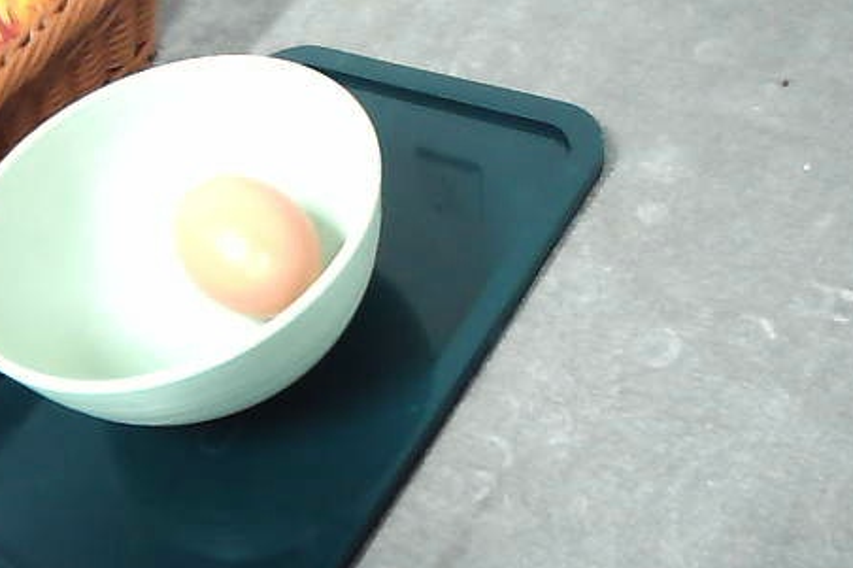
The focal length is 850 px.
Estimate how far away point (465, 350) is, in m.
0.27
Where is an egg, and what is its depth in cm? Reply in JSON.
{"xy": [251, 246], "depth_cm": 25.7}
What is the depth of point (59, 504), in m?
0.28
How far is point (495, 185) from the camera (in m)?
0.31
